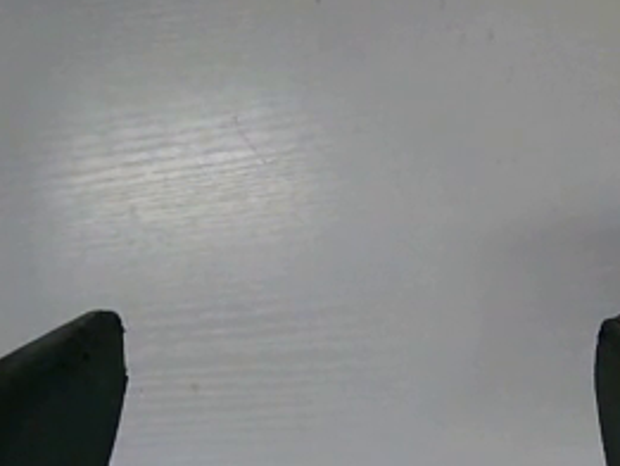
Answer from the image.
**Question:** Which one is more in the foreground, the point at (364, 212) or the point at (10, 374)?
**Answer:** The point at (10, 374)

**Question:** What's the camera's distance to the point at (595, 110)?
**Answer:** 13.5 in

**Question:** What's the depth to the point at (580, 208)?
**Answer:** 13.6 in

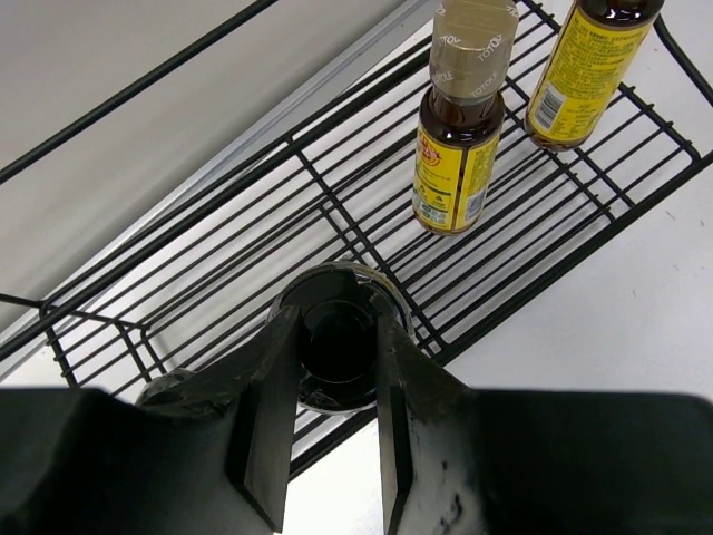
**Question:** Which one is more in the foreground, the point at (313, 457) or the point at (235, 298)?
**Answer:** The point at (313, 457)

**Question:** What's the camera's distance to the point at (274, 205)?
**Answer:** 18.0 in

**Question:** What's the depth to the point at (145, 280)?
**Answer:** 17.7 in

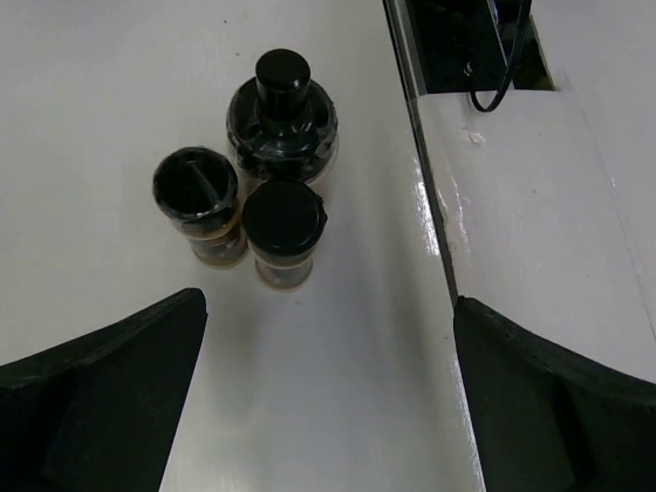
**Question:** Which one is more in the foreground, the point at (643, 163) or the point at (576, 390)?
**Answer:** The point at (576, 390)

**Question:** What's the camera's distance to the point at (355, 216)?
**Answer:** 13.4 in

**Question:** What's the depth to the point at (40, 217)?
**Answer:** 12.6 in

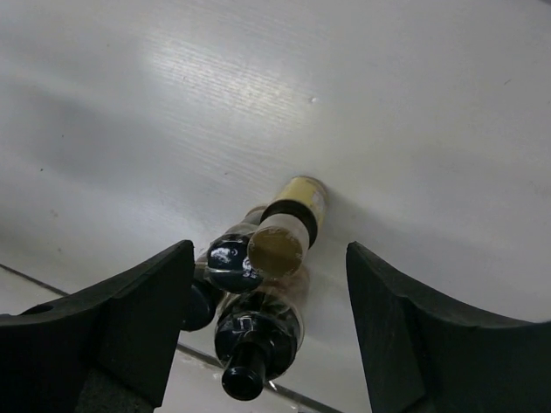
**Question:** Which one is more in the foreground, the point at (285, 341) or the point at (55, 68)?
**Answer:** The point at (285, 341)

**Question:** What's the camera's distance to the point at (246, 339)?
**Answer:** 8.5 in

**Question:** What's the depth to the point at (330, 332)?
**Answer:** 13.1 in

